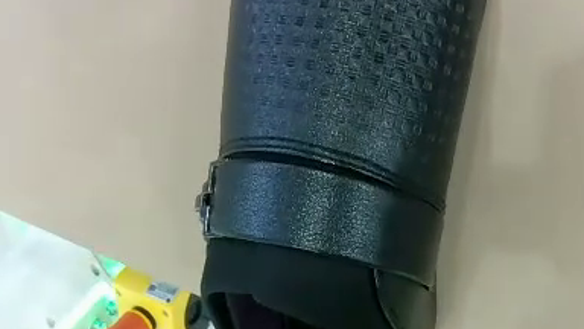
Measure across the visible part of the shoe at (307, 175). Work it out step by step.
Actual span ~ 7.0 cm
Opposite edges: (212, 163), (445, 194)
Span in the image = sqrt((445 - 212)**2 + (194 - 163)**2) = 235 px
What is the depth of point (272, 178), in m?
0.143
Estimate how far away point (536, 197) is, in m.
0.204
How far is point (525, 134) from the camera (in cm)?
19.2
